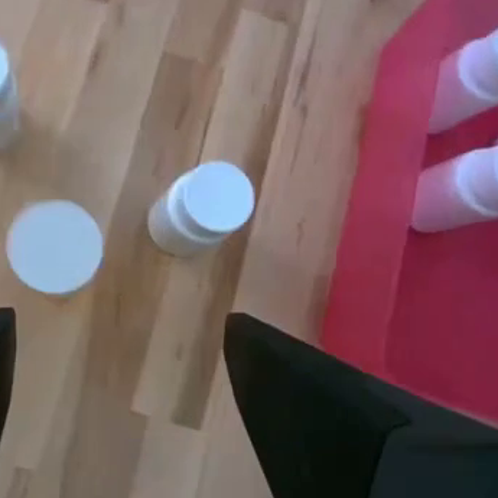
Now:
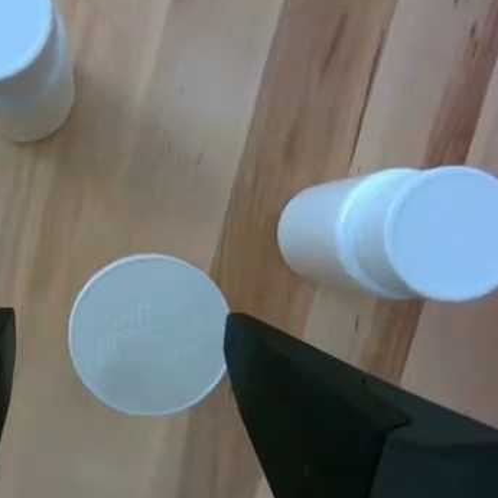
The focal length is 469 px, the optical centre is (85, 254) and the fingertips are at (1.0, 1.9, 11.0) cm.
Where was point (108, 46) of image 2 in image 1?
[43, 98]
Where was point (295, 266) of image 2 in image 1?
[157, 240]
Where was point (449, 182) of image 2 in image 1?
[214, 171]
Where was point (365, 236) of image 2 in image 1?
[179, 202]
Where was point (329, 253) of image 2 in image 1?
[168, 221]
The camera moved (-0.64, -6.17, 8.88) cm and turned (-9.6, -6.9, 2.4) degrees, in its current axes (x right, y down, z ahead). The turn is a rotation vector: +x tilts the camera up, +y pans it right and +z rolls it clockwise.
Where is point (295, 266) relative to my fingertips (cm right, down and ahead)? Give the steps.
In image 1: (157, 240)
Lens distortion: small
Without the rotation = (157, 240) rotated by (9.6, 6.9, -2.4) degrees = (216, 154)
Parallax in y = 154 - 266 = -112 px
Pixels from centre = 154 - 254 = -100 px
Depth = (focal length × move down - pixels from centre × move ahead) / parallax = (469 × (-6.17) - (-100) × 8.88) / (-112) = (-2893.73 - (-888)) / (-112) = -2005.73 / (-112) = 17.9 cm
Right of the camera = (x - centre x) × depth / focal length = (295 - 85) × 17.9 / 469 = 8.0 cm
Down from the camera = (y - centre y) × depth / focal length = (266 - 254) × 17.9 / 469 = 0.5 cm
Offset = (right, down, depth) - fingertips = (8.0, 0.5, 17.9) - (1.0, 1.9, 11.0) = (7.0, -1.4, 6.9) cm
Is that point where the fingertips would close? no
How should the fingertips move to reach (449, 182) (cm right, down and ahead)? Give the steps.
In image 1: (214, 171)
Lens distortion: small
Without the rotation = (214, 171) rotated by (9.6, 6.9, -2.4) degrees = (279, 74)
Parallax in x = 279 - 449 = -170 px
Pixels from centre = 279 - 85 = 194 px
Depth = (focal length × move right - pixels from centre × move ahead) / parallax = (469 × (-0.64) - 194 × 8.88) / (-170) = (-300.16 - 1722.72) / (-170) = -2022.88 / (-170) = 11.9 cm
Right of the camera ≈ 9.4 cm
Down from the camera ≈ -1.9 cm
Offset = (right, down, depth) - fingertips = (9.4, -1.9, 11.9) - (1.0, 1.9, 11.0) = (8.4, -3.8, 0.9) cm
Is that point where the fingertips would close? no
